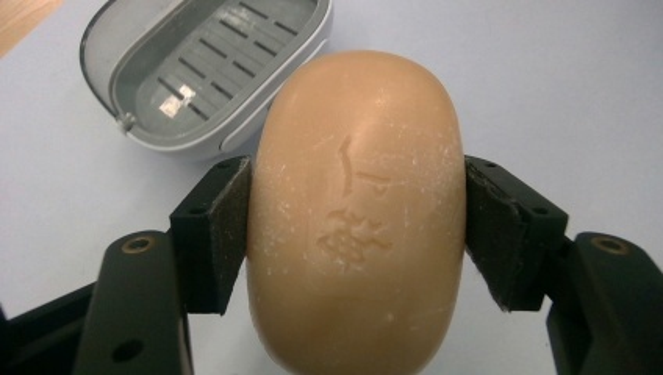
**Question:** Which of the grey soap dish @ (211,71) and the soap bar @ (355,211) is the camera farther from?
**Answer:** grey soap dish

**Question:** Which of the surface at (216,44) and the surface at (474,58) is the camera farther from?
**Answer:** surface at (474,58)

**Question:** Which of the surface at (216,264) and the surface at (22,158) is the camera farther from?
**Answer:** surface at (22,158)

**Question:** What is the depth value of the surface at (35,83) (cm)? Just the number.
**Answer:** 21.8

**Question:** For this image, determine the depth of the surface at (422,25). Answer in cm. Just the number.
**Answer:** 22.7

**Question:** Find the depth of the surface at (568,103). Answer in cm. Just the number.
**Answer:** 21.5

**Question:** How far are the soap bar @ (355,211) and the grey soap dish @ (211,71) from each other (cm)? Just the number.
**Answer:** 14.6

